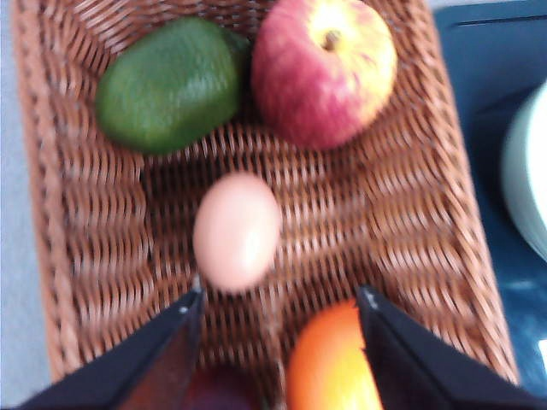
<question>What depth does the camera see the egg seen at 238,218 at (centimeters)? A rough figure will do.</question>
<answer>19 centimeters</answer>
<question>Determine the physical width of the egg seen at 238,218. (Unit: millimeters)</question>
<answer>42 millimeters</answer>
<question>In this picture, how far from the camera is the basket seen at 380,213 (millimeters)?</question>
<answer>226 millimeters</answer>
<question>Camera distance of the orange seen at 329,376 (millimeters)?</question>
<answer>168 millimeters</answer>
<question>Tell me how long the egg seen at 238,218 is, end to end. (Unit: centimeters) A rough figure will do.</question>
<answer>6 centimeters</answer>
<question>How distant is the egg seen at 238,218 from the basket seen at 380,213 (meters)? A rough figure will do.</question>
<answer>0.09 meters</answer>
